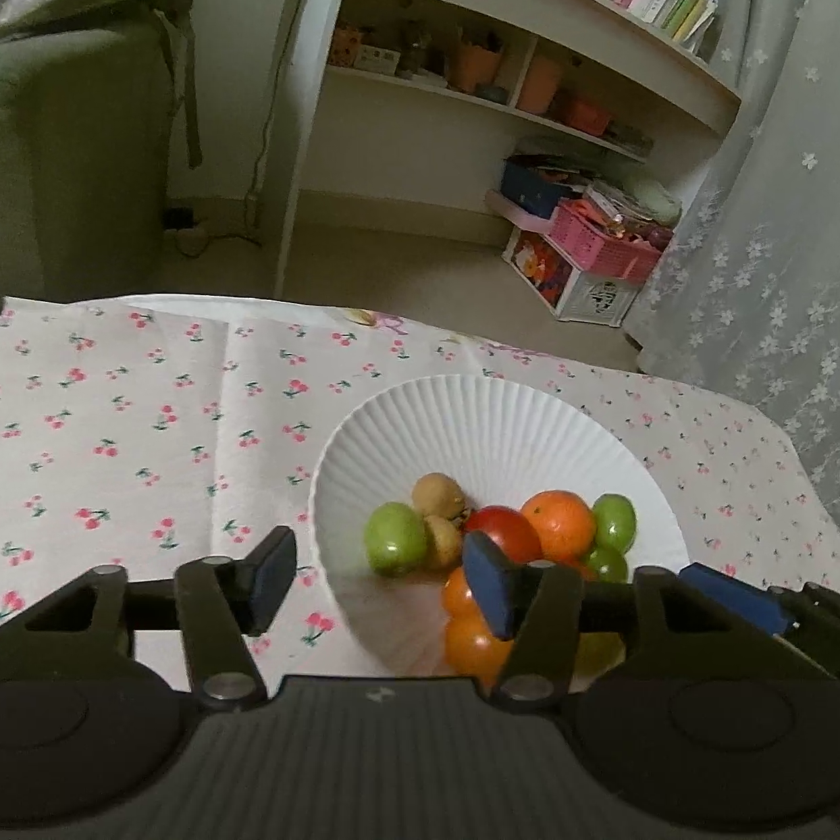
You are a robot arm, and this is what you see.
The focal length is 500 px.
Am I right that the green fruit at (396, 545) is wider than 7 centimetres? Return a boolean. false
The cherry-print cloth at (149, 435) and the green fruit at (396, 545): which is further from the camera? the cherry-print cloth
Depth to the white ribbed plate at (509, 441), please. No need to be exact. 29 centimetres
